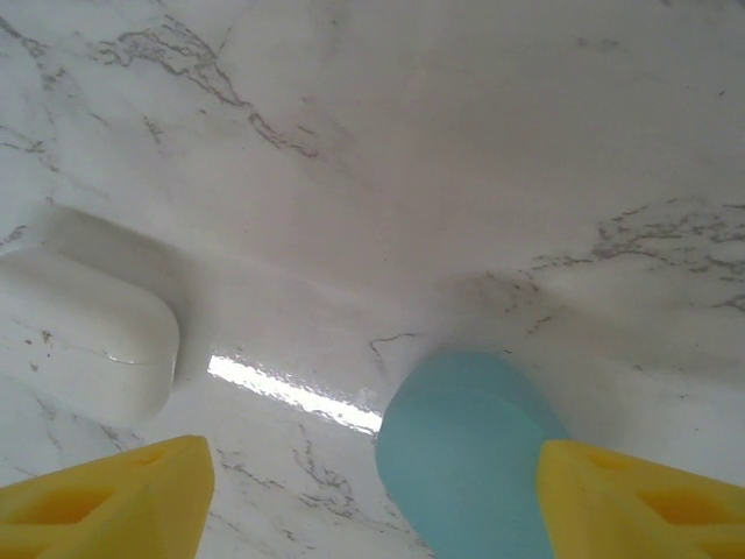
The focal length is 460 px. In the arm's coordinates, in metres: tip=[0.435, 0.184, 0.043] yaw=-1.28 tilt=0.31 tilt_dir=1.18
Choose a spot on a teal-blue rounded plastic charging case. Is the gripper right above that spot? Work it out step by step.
Teal-blue rounded plastic charging case: pixel (466, 447)
Spot straight below the gripper: (384, 433)
Offset right in the image: about 0.018 m
Offset up in the image: about 0.000 m
Image right, in the arm's axes = (cos(yaw), sin(yaw)) = (cos(-1.28), sin(-1.28)) = (0.287, -0.958)
Image up, in the arm's axes = (-sin(yaw), cos(yaw)) = (0.958, 0.287)
Move = offset right * image right + offset up * image up = 0.018 * (0.287, -0.958) + 0.000 * (0.958, 0.287) = (0.005, -0.017) m
Target = tip + move = (0.435, 0.184) + (0.005, -0.017) = (0.440, 0.167) m
Distance to move = sqrt(0.005^2 + (-0.017)^2) = 0.018 m
Lined up (within 0.02 m)? 0.018 < 0.02, so yes
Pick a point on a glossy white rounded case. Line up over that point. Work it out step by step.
Glossy white rounded case: pixel (87, 338)
Spot straight below the gripper: (384, 433)
Offset right in the image: about -0.081 m
Offset up in the image: about 0.014 m
Image right, in the arm's axes = (cos(yaw), sin(yaw)) = (cos(-1.28), sin(-1.28)) = (0.287, -0.958)
Image up, in the arm's axes = (-sin(yaw), cos(yaw)) = (0.958, 0.287)
Move = offset right * image right + offset up * image up = -0.081 * (0.287, -0.958) + 0.014 * (0.958, 0.287) = (-0.010, 0.082) m
Target = tip + move = (0.435, 0.184) + (-0.010, 0.082) = (0.425, 0.266) m
Distance to move = sqrt((-0.010)^2 + 0.082^2) = 0.083 m
Already lined up (within 0.02 m)? 0.083 >= 0.02, so no
